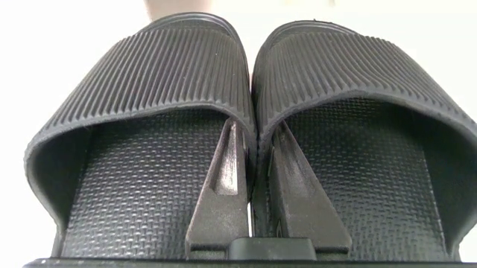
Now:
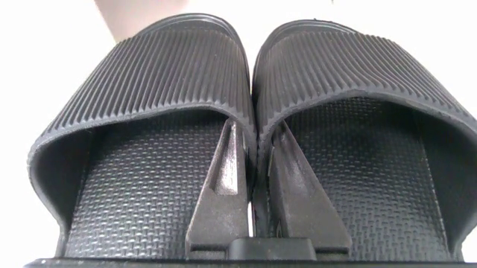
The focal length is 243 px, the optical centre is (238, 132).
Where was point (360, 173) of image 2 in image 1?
moved
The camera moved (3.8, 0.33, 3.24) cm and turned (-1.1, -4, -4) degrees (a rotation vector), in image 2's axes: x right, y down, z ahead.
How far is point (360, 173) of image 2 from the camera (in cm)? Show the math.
Match in image 1: it moved, so can't triangulate
Estimated depth ≈ 10.7 cm
